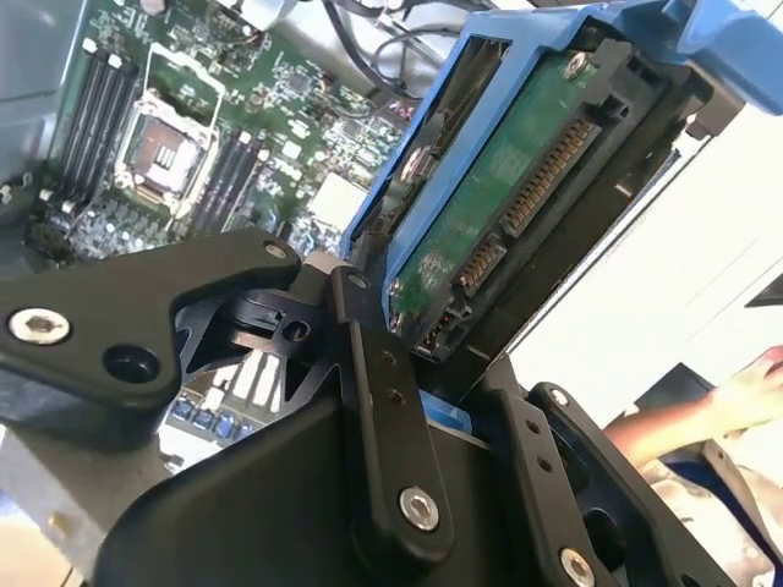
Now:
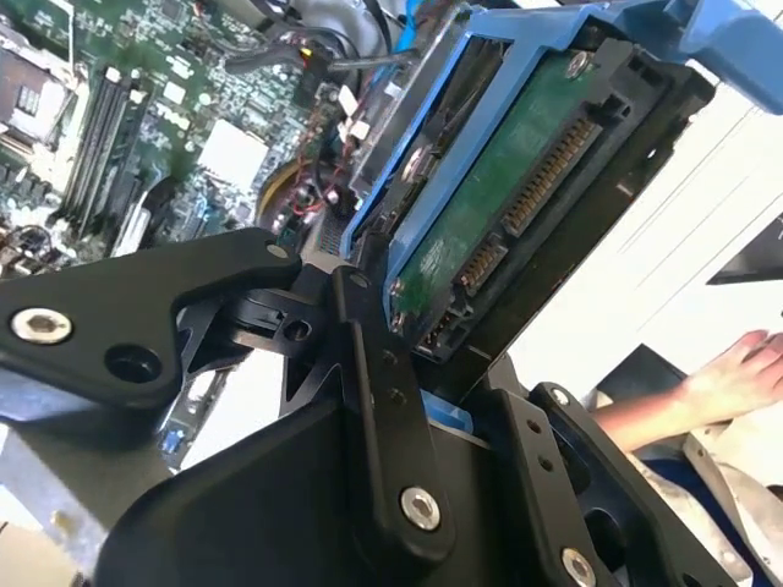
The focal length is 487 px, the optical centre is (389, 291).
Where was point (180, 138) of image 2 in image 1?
[292, 187]
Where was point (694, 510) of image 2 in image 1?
[718, 509]
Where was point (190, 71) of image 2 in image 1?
[307, 132]
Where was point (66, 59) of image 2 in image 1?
[206, 125]
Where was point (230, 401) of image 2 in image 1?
hidden
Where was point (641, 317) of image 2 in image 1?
[682, 337]
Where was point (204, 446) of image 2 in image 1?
hidden
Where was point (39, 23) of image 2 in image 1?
[183, 94]
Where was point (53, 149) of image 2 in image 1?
[180, 197]
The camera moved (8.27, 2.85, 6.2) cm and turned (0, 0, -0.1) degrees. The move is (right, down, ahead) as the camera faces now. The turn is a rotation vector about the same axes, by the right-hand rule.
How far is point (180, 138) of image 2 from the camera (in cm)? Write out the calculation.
Same point in image 1: (292, 187)
Lens distortion: small
Without the rotation = (292, 187) rotated by (0, 0, 0.1) degrees = (292, 187)
Shift in x = 292 - 180 = 112 px
Pixels from centre = 292 - 389 = -97 px
Depth = (focal length * move right - pixels from centre * move ahead) / shift = (487 * 8.27 - (-97) * 6.2) / 112 = (4027.49 - (-601.4)) / 112 = 4628.89 / 112 = 41.3 cm
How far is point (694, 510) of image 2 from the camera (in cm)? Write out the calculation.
Same point in image 1: (718, 509)
Lens distortion: small
Without the rotation = (718, 509) rotated by (0, 0, 0.1) degrees = (718, 510)
Shift in x = 718 - 694 = 24 px
Pixels from centre = 718 - 389 = 329 px
Depth = (focal length * move right - pixels from centre * move ahead) / shift = (487 * 8.27 - 329 * 6.2) / 24 = (4027.49 - 2039.8) / 24 = 1987.69 / 24 = 82.8 cm
